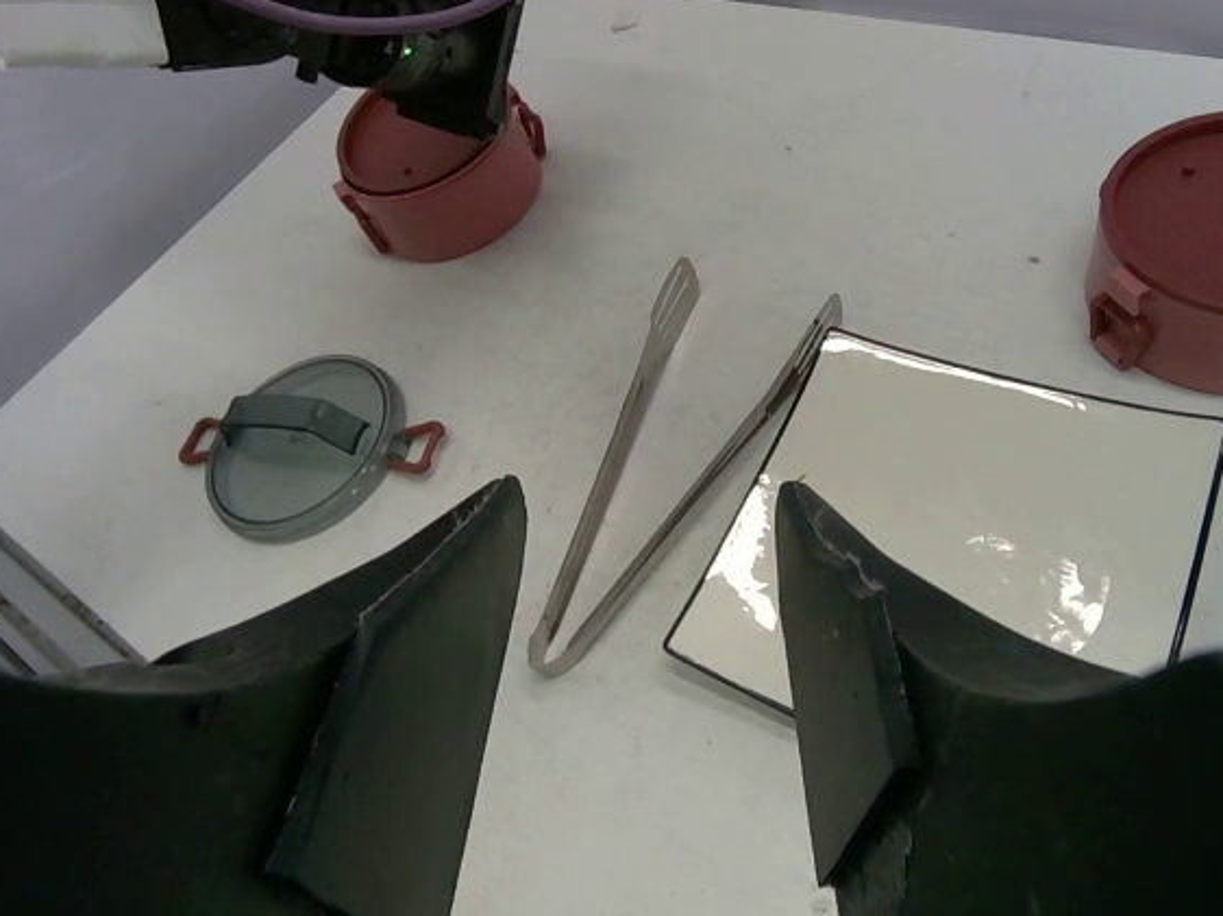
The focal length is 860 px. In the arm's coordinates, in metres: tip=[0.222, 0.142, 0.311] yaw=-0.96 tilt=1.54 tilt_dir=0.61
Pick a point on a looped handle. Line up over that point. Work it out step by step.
Looped handle: pixel (434, 431)
Where the gripper would land: (837, 837)
Gap right in the image ≈ -0.236 m
Gap up in the image ≈ 0.251 m
Image right, in the arm's axes = (cos(yaw), sin(yaw)) = (cos(-0.96), sin(-0.96)) = (0.574, -0.819)
Image up, in the arm's axes = (-sin(yaw), cos(yaw)) = (0.819, 0.574)
Move = gap right * image right + gap up * image up = -0.236 * (0.574, -0.819) + 0.251 * (0.819, 0.574) = (0.070, 0.337) m
New position = tip + move = (0.222, 0.142) + (0.070, 0.337) = (0.292, 0.479) m
Length of the move = sqrt(0.070^2 + 0.337^2) = 0.344 m
Lined up to begin with (within 0.02 m)? 0.344 >= 0.02, so no
